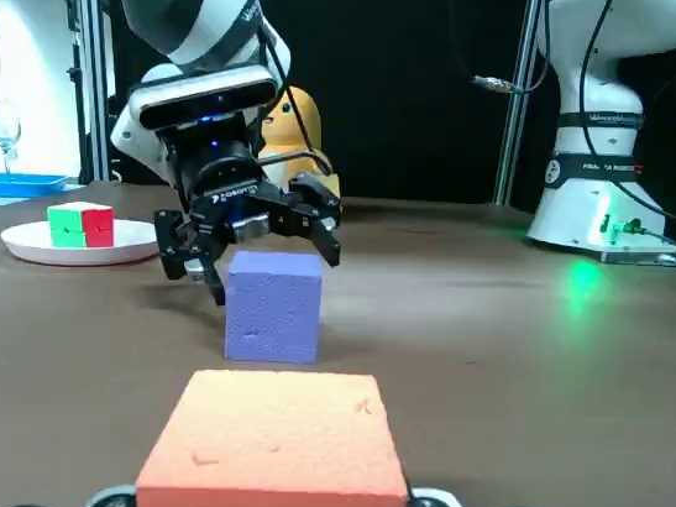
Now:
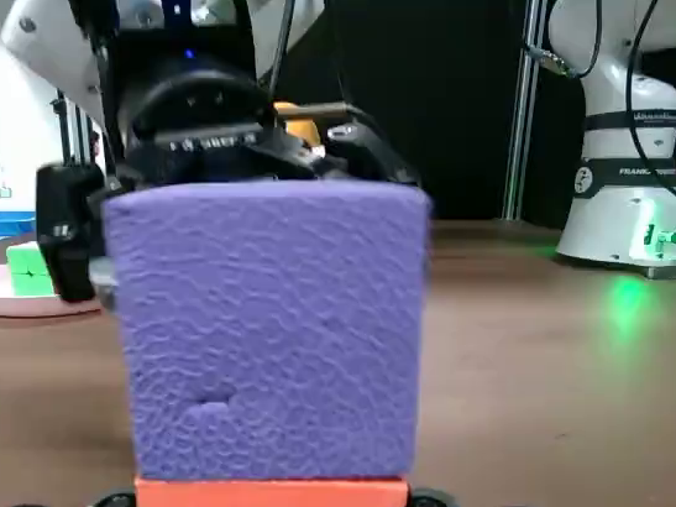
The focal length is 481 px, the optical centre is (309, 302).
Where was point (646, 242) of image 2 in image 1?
[602, 230]
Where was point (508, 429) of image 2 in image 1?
[434, 357]
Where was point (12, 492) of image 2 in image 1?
[82, 372]
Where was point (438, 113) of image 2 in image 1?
[436, 99]
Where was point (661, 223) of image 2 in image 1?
[617, 213]
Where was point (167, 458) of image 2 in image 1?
moved
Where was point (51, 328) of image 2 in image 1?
[86, 274]
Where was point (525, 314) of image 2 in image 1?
[479, 284]
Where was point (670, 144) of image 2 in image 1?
[628, 143]
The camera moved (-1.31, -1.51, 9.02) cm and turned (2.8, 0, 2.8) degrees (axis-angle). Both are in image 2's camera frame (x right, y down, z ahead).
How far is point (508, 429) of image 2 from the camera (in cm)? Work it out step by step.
Same point in image 1: (434, 357)
Lens distortion: small
With the camera's turn undone = (434, 357) rotated by (-2.8, 0, -2.8) degrees = (438, 375)
Parallax in x = 438 - 508 = -70 px
Pixels from centre = 438 - 309 = 129 px
Depth = (focal length * move right - pixels from centre * move ahead) / parallax = (481 * (-1.31) - 129 * 9.02) / (-70) = (-630.11 - 1163.58) / (-70) = -1793.69 / (-70) = 25.6 cm
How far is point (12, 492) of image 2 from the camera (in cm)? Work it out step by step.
Same point in image 1: (82, 372)
Lens distortion: small
With the camera's turn undone = (82, 372) rotated by (-2.8, 0, -2.8) degrees = (84, 407)
Parallax in y = 407 - 492 = -85 px
Pixels from centre = 407 - 302 = 105 px
Depth = (focal length * move down - pixels from centre * move ahead) / parallax = (481 * (-1.51) - 105 * 9.02) / (-85) = (-726.31 - 947.1) / (-85) = -1673.41 / (-85) = 19.7 cm
